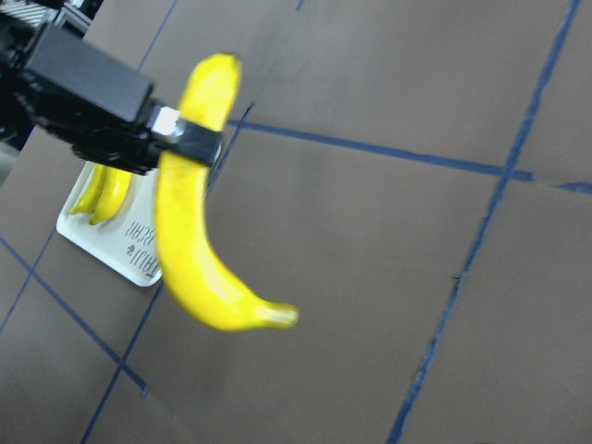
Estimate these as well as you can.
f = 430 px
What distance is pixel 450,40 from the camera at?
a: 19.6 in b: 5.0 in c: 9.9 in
a
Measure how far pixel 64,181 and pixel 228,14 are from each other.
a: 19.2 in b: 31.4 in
a
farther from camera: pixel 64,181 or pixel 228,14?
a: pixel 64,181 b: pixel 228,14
a
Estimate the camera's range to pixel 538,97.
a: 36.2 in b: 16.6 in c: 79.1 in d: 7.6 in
b
